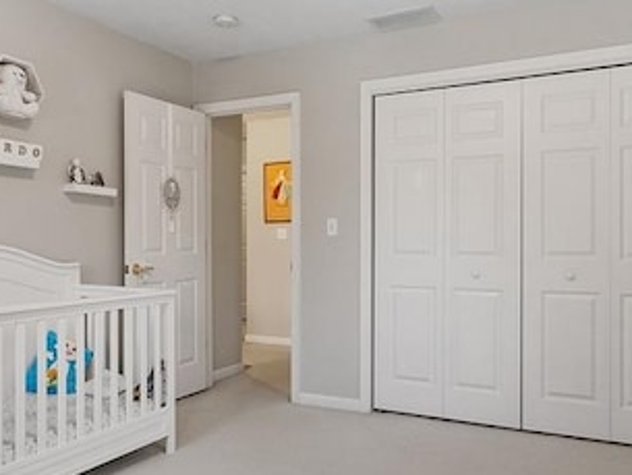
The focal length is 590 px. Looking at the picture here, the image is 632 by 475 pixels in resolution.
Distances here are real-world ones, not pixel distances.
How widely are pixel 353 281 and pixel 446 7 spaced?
1669 millimetres

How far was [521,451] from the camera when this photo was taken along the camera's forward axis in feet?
9.56

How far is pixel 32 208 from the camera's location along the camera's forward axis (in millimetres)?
3080

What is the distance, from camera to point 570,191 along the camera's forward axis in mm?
3098

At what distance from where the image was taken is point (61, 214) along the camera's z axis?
3245mm

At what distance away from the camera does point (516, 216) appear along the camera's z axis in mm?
3235

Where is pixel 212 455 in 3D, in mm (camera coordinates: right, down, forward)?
(-506, 1067, 2878)

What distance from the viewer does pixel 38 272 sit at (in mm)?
3029

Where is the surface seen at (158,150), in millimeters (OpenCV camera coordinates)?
(-996, -551, 3748)

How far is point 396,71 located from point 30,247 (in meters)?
2.29

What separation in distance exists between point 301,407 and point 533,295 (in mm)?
1582

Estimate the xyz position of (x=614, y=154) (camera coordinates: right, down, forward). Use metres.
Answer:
(1.52, -0.42, 3.00)

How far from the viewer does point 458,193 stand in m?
3.39

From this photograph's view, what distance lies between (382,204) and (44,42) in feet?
6.82

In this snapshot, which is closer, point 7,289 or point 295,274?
point 7,289

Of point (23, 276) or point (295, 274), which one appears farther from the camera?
point (295, 274)

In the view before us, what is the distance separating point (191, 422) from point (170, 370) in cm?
69

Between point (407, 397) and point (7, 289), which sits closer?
point (7, 289)

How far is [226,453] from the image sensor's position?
291cm

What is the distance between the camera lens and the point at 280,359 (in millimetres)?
5296

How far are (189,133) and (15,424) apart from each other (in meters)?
2.28
